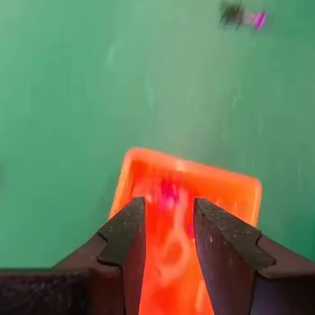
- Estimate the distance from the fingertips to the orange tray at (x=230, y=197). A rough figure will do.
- The separation between the fingertips and the orange tray at (x=230, y=197) measures 16cm.
